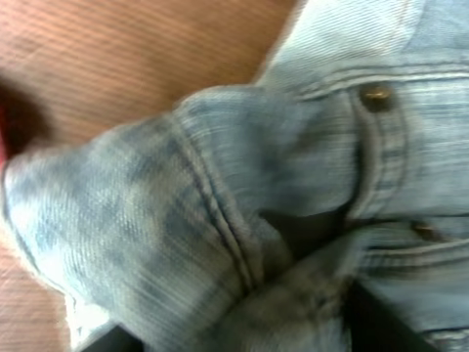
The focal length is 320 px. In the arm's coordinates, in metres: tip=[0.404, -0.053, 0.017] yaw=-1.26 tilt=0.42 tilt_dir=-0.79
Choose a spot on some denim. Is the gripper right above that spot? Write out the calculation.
Denim: at (203, 224)
Going straight down, the gripper lands at: (263, 289)
Gap right in the image: about -0.019 m
Gap up in the image: about 0.029 m
Image right, in the arm's axes = (cos(yaw), sin(yaw)) = (cos(-1.26), sin(-1.26)) = (0.306, -0.952)
Image up, in the arm's axes = (-sin(yaw), cos(yaw)) = (0.952, 0.306)
Move = gap right * image right + gap up * image up = -0.019 * (0.306, -0.952) + 0.029 * (0.952, 0.306) = (0.022, 0.027) m
New position = tip + move = (0.404, -0.053) + (0.022, 0.027) = (0.426, -0.026) m
Length of the move = sqrt(0.022^2 + 0.027^2) = 0.035 m
Lined up (within 0.02 m)? 0.035 >= 0.02, so no
